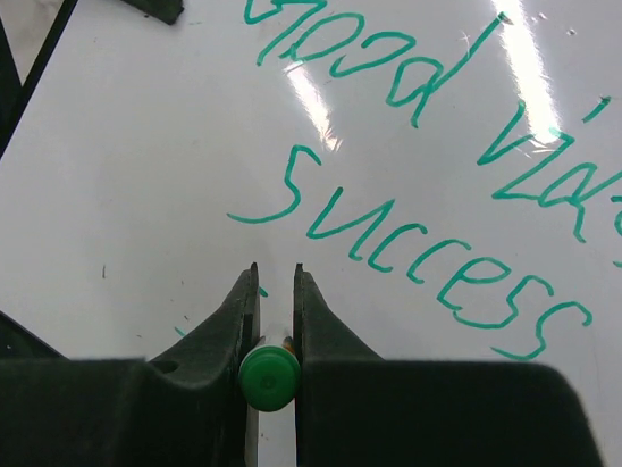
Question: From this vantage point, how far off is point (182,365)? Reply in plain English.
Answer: Looking through the camera, point (182,365) is about 75 mm away.

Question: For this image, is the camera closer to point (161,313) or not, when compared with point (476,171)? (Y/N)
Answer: N

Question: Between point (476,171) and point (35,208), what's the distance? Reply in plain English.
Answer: In the real scene, point (476,171) and point (35,208) are separated by 218 mm, point to point.

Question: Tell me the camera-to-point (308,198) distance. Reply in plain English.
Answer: From the viewpoint of this photo, point (308,198) is 208 mm away.

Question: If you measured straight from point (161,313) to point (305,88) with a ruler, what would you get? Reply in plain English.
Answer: From point (161,313) to point (305,88) it is 134 mm.

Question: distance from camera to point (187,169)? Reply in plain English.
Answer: From the lens, point (187,169) is about 212 mm away.

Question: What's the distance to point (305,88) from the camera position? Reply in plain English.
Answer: Seen from the camera, point (305,88) lies at a depth of 197 mm.

